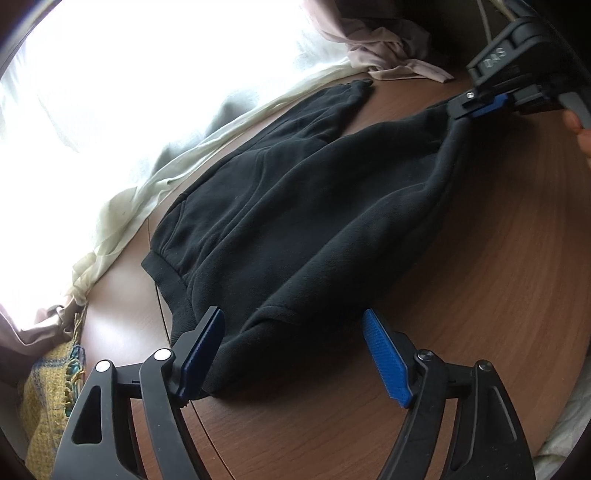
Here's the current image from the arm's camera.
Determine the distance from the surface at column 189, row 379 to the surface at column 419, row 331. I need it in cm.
12.7 cm
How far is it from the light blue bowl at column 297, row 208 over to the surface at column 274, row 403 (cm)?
I can't answer that: there isn't a light blue bowl in the photo.
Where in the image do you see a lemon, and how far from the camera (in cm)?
I don't see the lemon anywhere in the frame.
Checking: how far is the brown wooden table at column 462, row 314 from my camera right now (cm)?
11.0 cm
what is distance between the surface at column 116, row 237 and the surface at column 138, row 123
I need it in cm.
26.8 cm
